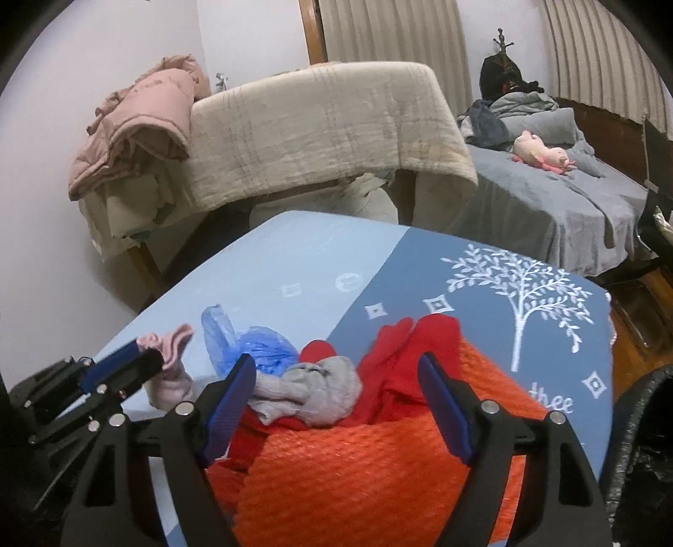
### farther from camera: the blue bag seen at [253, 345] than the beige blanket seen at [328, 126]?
nope

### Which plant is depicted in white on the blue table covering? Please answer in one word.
Tree

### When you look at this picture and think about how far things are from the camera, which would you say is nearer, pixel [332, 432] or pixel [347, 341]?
pixel [332, 432]

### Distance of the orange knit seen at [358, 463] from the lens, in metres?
0.111 m

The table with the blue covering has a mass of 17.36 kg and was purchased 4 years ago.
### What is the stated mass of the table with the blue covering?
The stated mass of the table is 17.36 kg.

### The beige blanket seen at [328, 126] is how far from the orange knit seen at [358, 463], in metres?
0.571 m

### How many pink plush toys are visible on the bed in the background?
There is one pink plush toy on the bed.

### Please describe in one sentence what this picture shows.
Robotic grippers are positioned at a table with a blue covering that holds orange, red and grey fabric items and a crumpled blue plastic bag, with a grey bed and a cloth-draped piece of furniture in the background.

